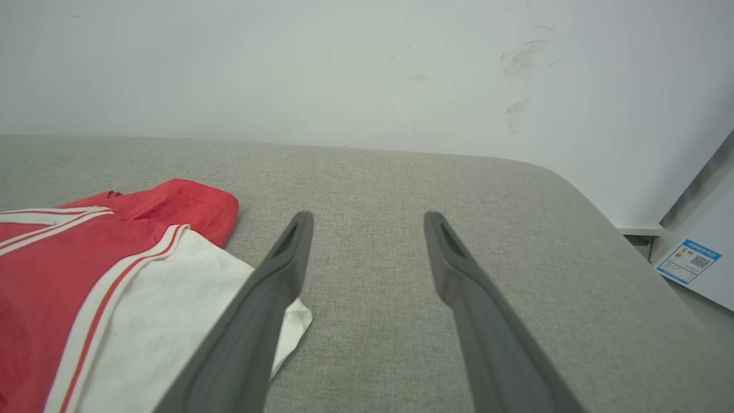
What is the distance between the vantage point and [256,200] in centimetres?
29.1

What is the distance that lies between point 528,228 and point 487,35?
389 millimetres

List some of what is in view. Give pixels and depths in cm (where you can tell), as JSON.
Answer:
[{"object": "garment", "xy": [85, 275], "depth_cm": 16.2}, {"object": "blue-and-white label", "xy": [688, 261]}]

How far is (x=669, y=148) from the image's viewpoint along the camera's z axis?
0.609 m

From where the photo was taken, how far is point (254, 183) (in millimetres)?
317

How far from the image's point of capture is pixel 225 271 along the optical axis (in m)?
0.195

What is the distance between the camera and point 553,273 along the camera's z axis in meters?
0.243

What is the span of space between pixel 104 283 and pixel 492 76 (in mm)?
622

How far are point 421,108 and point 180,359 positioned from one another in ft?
1.816

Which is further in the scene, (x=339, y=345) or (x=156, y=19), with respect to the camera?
(x=156, y=19)

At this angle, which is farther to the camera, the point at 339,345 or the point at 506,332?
the point at 339,345

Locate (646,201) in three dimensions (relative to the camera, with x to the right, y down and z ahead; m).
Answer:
(0.735, 0.000, 0.699)

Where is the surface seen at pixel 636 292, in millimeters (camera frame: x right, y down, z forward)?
(234, 78, 230)

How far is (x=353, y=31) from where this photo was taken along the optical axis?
0.498 metres

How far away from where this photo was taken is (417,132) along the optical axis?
0.606m

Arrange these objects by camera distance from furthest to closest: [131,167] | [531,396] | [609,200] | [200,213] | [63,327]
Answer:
[609,200]
[131,167]
[200,213]
[63,327]
[531,396]

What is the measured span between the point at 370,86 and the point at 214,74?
1.011 ft

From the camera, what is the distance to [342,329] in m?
0.190
